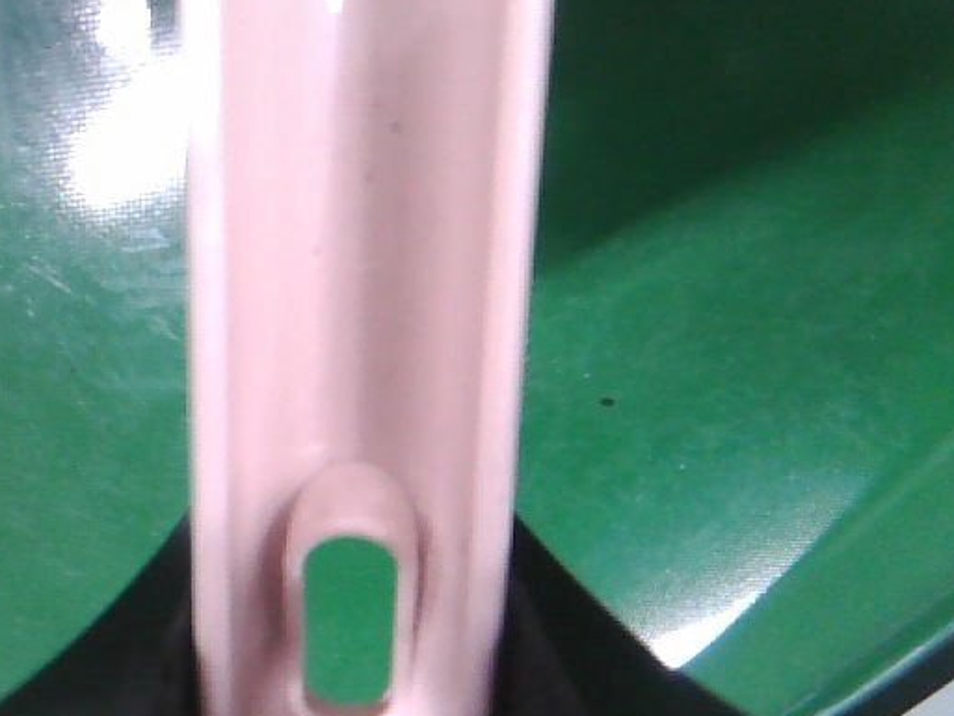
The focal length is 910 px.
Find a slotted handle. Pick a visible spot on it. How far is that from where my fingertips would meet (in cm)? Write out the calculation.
Where the fingertips would meet: pixel (347, 563), depth ≈ 12.0 cm
Slotted handle: pixel (357, 205), depth ≈ 11.0 cm
Ahead = object depth - fingertip depth = 11.0 - 12.0 = -1.0 cm
Right of the fingertips ≈ 0.1 cm
Down from the fingertips ≈ -4.6 cm
Straight-line distance = sqrt(ahead^2 + right^2 + down^2) = sqrt((-1.0)^2 + 0.1^2 + (-4.6)^2) = 4.7 cm
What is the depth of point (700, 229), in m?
0.164
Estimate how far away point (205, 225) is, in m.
0.097
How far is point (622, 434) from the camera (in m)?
0.190
